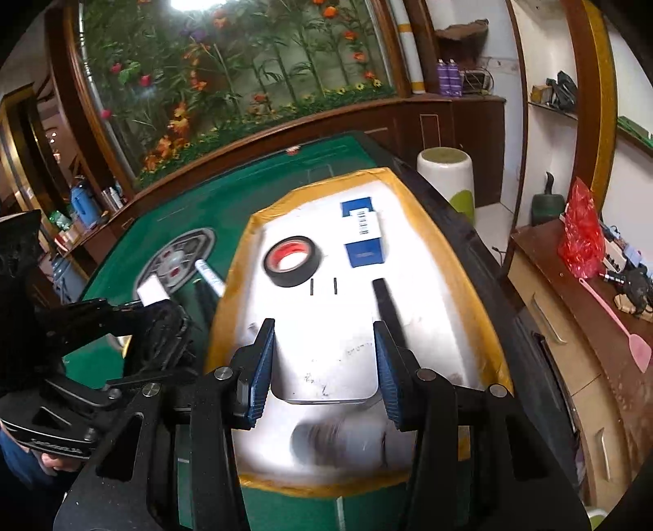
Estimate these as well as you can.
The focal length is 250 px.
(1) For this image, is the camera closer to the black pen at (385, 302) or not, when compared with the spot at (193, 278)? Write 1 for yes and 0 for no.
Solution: 1
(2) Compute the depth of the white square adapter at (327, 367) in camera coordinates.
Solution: About 10 cm.
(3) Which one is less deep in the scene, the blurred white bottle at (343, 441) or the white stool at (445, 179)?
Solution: Going with the blurred white bottle.
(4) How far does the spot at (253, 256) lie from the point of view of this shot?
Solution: The spot at (253, 256) sits about 29 cm away.
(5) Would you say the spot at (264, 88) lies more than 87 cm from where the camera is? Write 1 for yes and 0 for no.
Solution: 1
